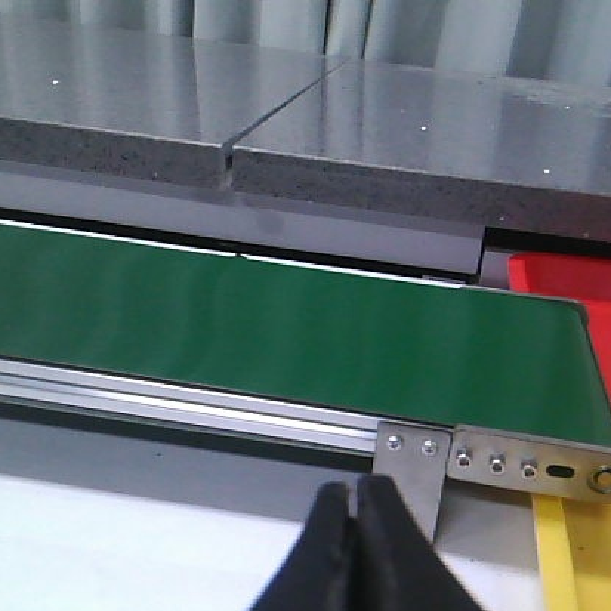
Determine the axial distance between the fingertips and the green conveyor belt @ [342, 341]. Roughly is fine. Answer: 0.26 m
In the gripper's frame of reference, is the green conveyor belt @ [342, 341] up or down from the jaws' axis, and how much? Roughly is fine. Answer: down 0.07 m
